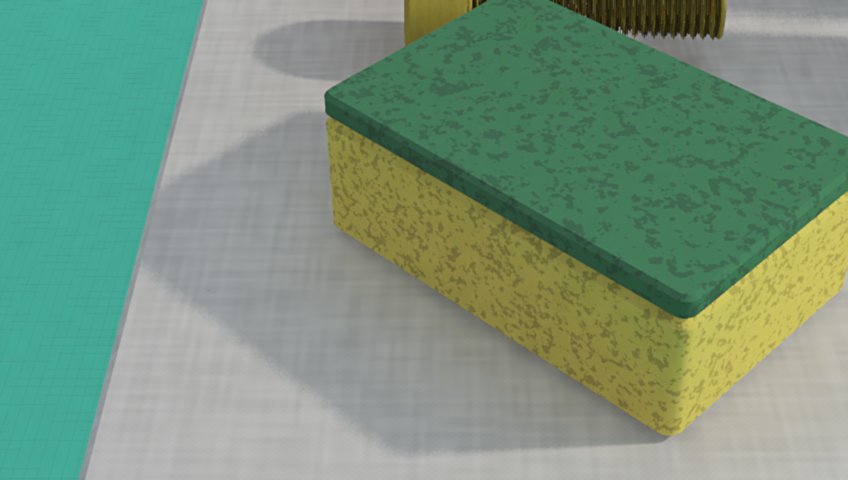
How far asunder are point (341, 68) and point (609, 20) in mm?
72

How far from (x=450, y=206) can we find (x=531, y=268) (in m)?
0.02

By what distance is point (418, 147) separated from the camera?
0.29 metres

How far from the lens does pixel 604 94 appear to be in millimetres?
301

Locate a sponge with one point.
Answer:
(593, 200)

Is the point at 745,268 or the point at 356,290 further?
the point at 356,290

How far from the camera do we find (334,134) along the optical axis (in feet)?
1.01

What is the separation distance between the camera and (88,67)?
1910 millimetres

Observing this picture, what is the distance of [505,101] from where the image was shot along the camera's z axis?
0.30m

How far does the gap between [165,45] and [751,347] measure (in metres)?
1.74

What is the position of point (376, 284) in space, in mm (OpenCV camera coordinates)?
(-11, 10, 313)

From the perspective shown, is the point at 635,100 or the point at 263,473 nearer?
the point at 263,473

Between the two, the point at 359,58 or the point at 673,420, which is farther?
the point at 359,58

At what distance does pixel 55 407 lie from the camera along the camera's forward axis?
4.675 feet

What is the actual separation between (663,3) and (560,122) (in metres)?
0.09

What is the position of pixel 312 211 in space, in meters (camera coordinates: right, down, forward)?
(-0.026, -0.007, 0.333)

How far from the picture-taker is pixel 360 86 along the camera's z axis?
305mm

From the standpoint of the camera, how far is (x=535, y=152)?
28.6cm
